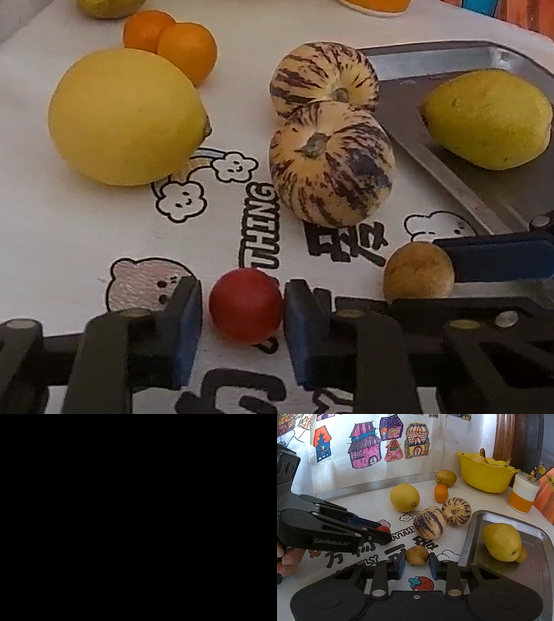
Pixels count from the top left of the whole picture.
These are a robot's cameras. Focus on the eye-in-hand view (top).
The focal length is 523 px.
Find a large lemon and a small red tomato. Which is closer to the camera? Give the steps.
Large lemon: pixel (126, 118), depth ≈ 18.4 cm
Small red tomato: pixel (245, 304), depth ≈ 15.0 cm
Compare the depths: 15.0 < 18.4
Answer: small red tomato
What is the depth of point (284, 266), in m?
0.191
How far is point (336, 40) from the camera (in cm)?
37.5
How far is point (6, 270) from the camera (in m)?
0.162
